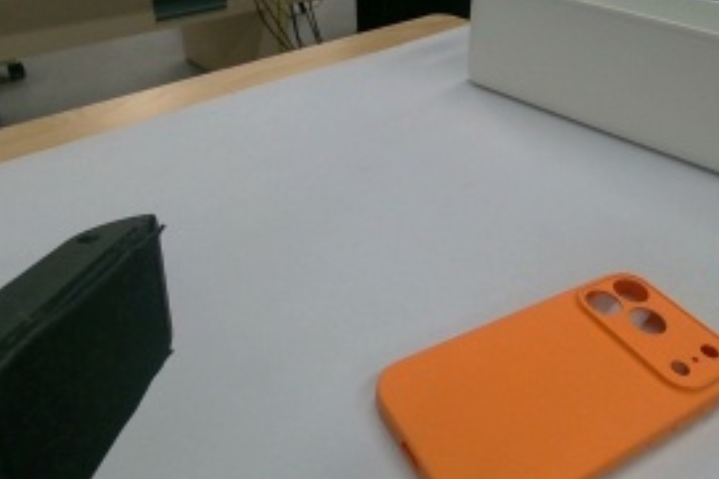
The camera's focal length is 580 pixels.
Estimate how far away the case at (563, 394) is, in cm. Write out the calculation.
True span ≈ 7.5 cm
Edge pixels: (513, 313), (609, 468)
Apparent span = √((609 - 513)² + (468 - 313)²) = 182 px
Depth = focal length × true span / apparent span = 580 × 7.5 / 182 = 23.9 cm
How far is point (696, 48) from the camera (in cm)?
37.4
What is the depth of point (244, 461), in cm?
20.9
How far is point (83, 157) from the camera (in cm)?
38.1
